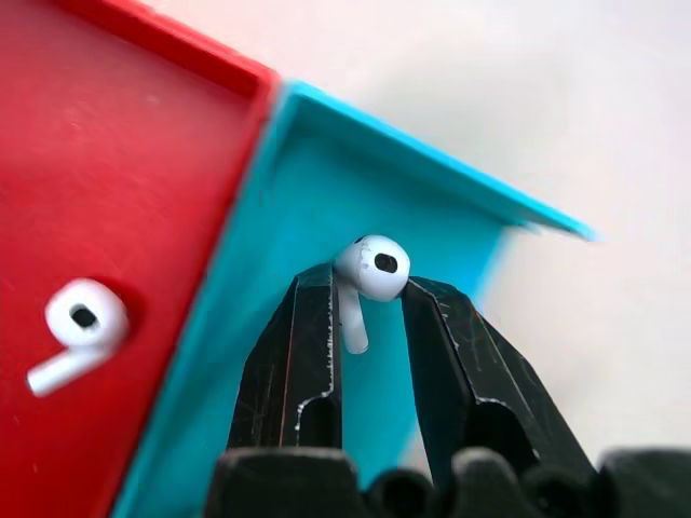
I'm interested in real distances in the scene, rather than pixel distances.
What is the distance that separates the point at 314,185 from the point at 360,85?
0.029m

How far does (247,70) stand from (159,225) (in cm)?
4.2

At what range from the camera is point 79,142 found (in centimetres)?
9.5

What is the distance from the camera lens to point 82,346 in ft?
0.299

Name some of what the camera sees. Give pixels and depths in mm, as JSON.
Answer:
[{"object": "earbuds", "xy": [369, 269], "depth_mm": 90}]

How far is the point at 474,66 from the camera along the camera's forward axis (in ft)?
0.370

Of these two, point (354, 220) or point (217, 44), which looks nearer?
point (217, 44)

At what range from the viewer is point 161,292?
4.01 inches

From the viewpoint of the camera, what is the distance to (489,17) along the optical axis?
0.112 m

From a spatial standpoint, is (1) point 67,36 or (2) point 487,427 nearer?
(2) point 487,427

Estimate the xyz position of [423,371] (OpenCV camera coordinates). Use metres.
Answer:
(0.016, 0.022, 0.082)

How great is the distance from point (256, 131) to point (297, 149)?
1.0 cm

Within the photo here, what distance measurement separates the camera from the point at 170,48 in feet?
0.279

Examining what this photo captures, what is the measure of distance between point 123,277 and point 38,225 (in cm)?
2.2

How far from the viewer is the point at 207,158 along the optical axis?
9.9cm

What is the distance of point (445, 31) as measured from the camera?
0.361 ft

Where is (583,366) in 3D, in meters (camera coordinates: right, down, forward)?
(0.077, 0.034, 0.133)
